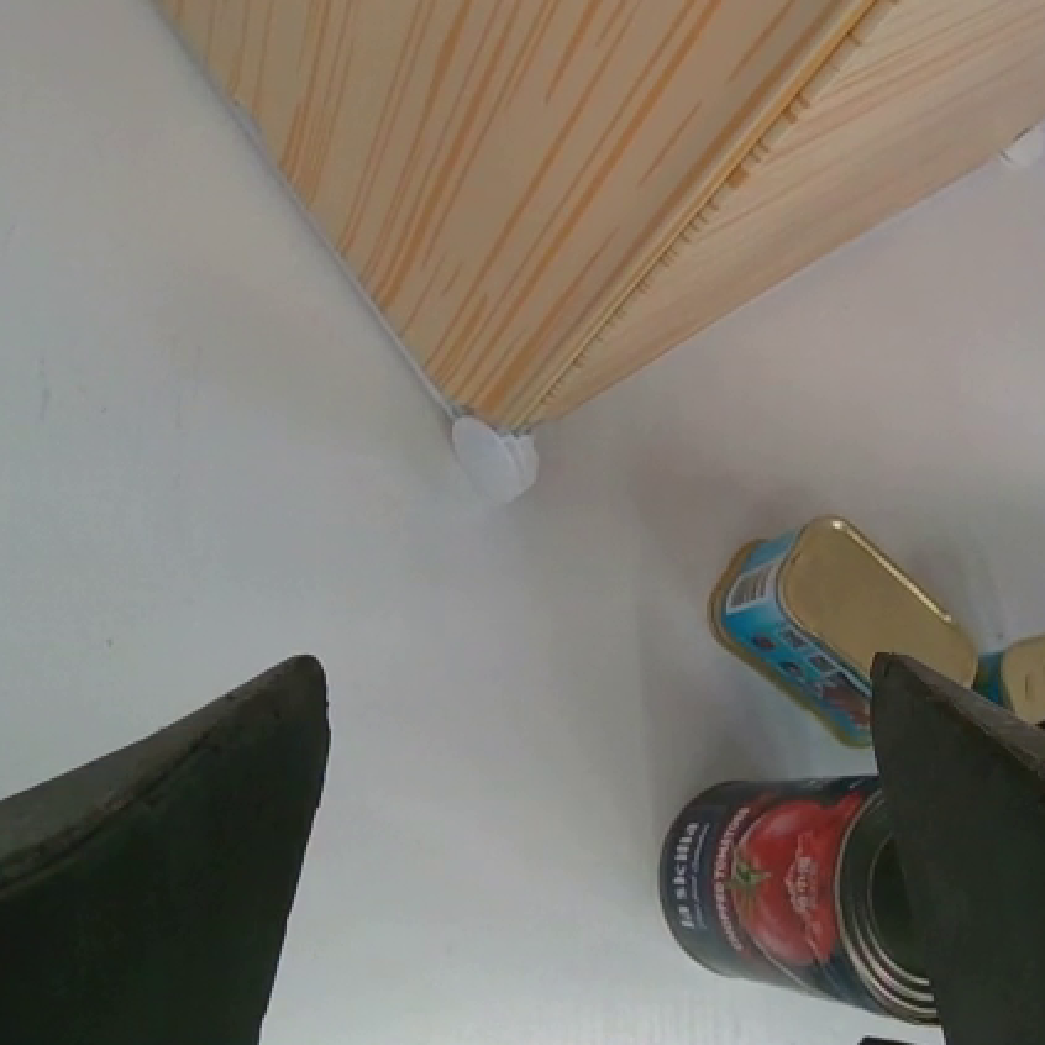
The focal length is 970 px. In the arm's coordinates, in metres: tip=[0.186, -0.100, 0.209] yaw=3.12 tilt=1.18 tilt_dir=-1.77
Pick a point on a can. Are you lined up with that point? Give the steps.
Can: at (781, 883)
Going straight down, the gripper lands at: (359, 764)
Error right in the image ≈ 0.116 m
Error up in the image ≈ -0.038 m
Image right, in the arm's axes = (cos(yaw), sin(yaw)) = (cos(3.12), sin(3.12)) = (-1.000, 0.022)
Image up, in the arm's axes = (-sin(yaw), cos(yaw)) = (-0.022, -1.000)
Move = error right × image right + error up × image up = 0.116 × (-1.000, 0.022) + (-0.038) × (-0.022, -1.000) = (-0.115, 0.041) m
New position = tip + move = (0.186, -0.100) + (-0.115, 0.041) = (0.071, -0.059) m
Distance to move = √((-0.115)² + 0.041²) = 0.122 m
Lined up (within 0.02 m)? 0.122 ≥ 0.02, so no
